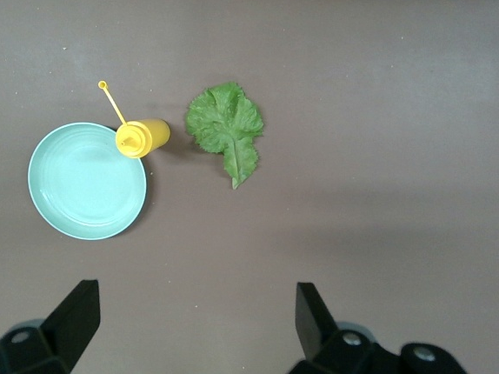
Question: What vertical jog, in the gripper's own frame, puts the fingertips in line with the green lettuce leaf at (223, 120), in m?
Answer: up 0.091 metres

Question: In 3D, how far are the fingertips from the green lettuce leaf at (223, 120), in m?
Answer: approximately 0.405 metres

